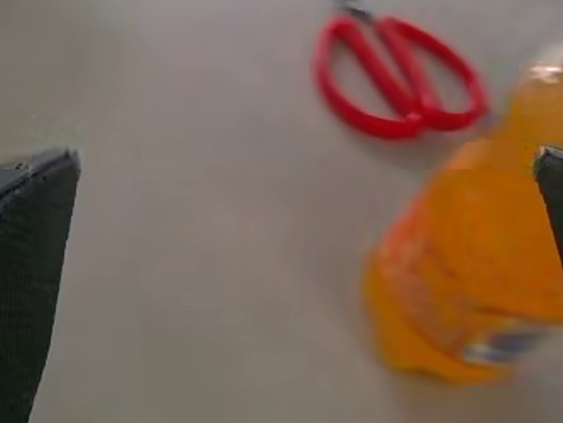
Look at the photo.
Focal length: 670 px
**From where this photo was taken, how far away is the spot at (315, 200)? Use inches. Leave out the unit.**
10.3

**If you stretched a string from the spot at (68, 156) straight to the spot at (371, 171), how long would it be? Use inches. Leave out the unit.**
7.7

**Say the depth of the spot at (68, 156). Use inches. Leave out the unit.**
3.9

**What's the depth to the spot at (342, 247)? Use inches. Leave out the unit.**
10.0

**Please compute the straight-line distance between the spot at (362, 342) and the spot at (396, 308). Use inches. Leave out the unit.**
1.1

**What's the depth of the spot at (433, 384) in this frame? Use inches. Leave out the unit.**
9.1

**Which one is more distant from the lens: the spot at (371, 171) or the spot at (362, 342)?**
spot at (371, 171)

